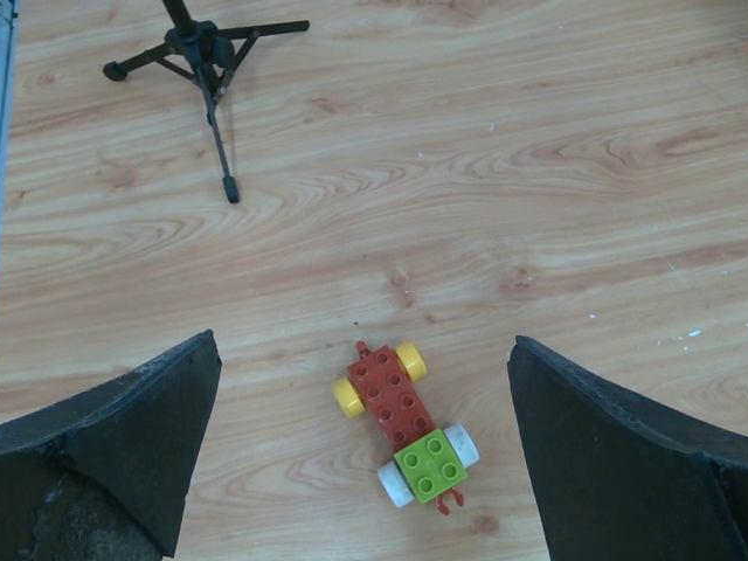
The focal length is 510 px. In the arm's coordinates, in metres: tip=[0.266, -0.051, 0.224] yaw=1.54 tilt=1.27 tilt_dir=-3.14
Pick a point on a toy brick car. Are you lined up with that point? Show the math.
Toy brick car: at (436, 452)
Where the gripper would land if lowered straight down: (390, 418)
Error right in the image ~ 0.027 m
Error up in the image ~ -0.021 m
Image right, in the arm's axes = (cos(yaw), sin(yaw)) = (cos(1.54), sin(1.54)) = (0.031, 1.000)
Image up, in the arm's axes = (-sin(yaw), cos(yaw)) = (-1.000, 0.031)
Move = error right * image right + error up * image up = 0.027 * (0.031, 1.000) + (-0.021) * (-1.000, 0.031) = (0.022, 0.026) m
Target = tip + move = (0.266, -0.051) + (0.022, 0.026) = (0.288, -0.025) m
Length of the move = sqrt(0.022**2 + 0.026**2) = 0.034 m
Lined up (within 0.02 m)? 0.034 >= 0.02, so no
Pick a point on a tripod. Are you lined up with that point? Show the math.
Tripod: at (199, 41)
Where the gripper would land if lowered straight down: (390, 418)
Error right in the image ~ -0.141 m
Error up in the image ~ 0.271 m
Image right, in the arm's axes = (cos(yaw), sin(yaw)) = (cos(1.54), sin(1.54)) = (0.031, 1.000)
Image up, in the arm's axes = (-sin(yaw), cos(yaw)) = (-1.000, 0.031)
Move = error right * image right + error up * image up = -0.141 * (0.031, 1.000) + 0.271 * (-1.000, 0.031) = (-0.275, -0.133) m
Target = tip + move = (0.266, -0.051) + (-0.275, -0.133) = (-0.009, -0.184) m
Length of the move = sqrt((-0.275)**2 + (-0.133)**2) = 0.305 m
Lined up (within 0.02 m)? 0.305 >= 0.02, so no
